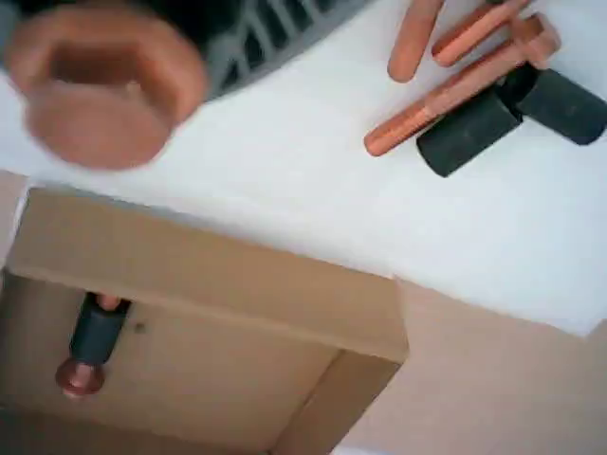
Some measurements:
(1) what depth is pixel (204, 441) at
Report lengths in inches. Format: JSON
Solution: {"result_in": 9.9}
